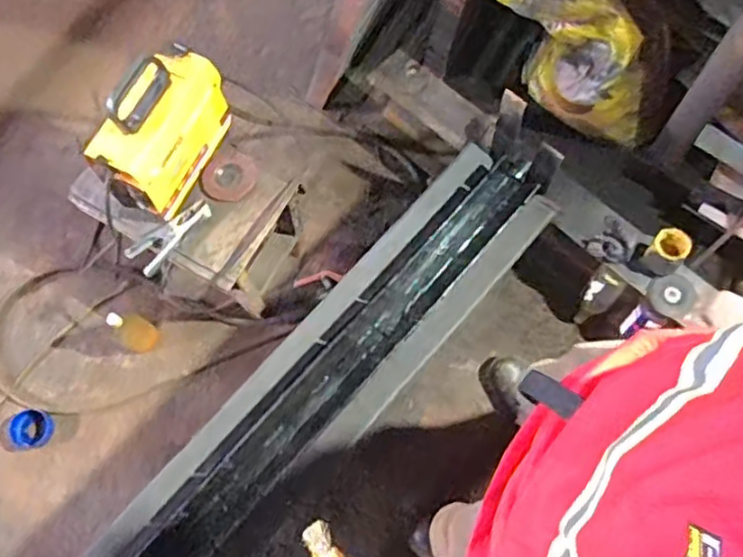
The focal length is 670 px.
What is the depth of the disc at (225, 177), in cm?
128.5
